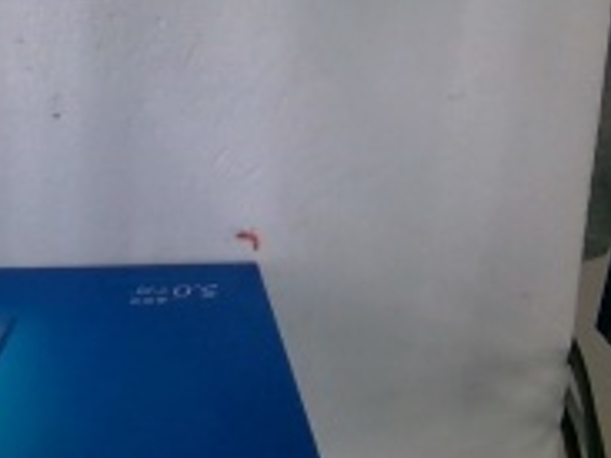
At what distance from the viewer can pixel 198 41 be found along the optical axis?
0.275m

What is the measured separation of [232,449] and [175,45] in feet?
0.511

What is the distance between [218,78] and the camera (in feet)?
0.921

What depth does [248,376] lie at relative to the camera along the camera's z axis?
224mm

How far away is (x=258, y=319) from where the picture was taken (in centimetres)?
25.9

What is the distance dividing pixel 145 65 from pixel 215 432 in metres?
0.146

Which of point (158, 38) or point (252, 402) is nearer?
point (252, 402)

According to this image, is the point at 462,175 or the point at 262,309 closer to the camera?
the point at 262,309

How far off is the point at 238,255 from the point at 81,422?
0.410 feet

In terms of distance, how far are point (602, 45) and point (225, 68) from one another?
0.152 meters

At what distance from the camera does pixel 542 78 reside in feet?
1.007

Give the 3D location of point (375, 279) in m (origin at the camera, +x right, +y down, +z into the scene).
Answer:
(0.029, 0.021, 0.322)

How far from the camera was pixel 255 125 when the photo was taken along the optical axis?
0.290 meters

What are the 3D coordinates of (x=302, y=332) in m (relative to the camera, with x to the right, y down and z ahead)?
(-0.003, 0.045, 0.323)

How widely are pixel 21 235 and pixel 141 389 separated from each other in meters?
0.110

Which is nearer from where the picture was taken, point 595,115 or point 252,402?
point 252,402

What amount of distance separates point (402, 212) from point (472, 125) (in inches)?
1.78

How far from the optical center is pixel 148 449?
186 mm

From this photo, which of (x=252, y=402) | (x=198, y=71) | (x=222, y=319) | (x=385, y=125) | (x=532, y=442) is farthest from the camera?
(x=532, y=442)

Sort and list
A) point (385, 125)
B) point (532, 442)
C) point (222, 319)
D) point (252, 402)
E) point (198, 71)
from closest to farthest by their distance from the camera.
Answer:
point (252, 402), point (222, 319), point (198, 71), point (385, 125), point (532, 442)

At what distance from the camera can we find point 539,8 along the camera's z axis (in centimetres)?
29.7

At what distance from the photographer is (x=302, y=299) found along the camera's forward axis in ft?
1.044

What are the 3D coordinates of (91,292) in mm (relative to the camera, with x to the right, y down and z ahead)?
(-82, 25, 273)
